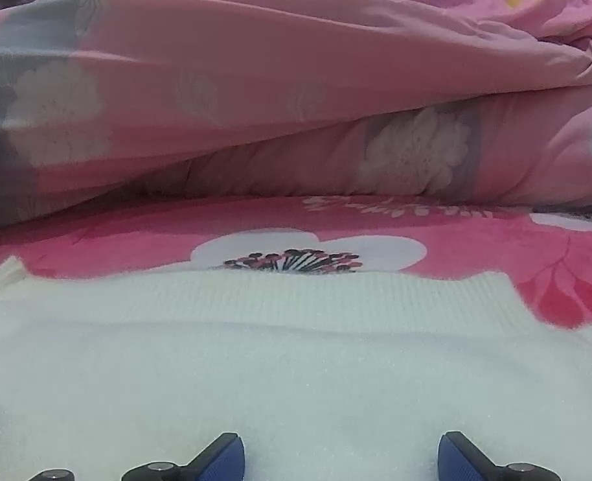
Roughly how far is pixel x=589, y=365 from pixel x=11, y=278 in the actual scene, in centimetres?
Straight line: 36.0 cm.

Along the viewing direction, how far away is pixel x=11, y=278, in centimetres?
About 30.4 cm.

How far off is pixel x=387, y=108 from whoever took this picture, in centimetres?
Roughly 48.9 cm.

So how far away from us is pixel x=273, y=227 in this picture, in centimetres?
That's 46.9 cm.

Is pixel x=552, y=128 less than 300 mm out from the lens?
no

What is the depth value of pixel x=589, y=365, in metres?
Its depth is about 0.187 m.

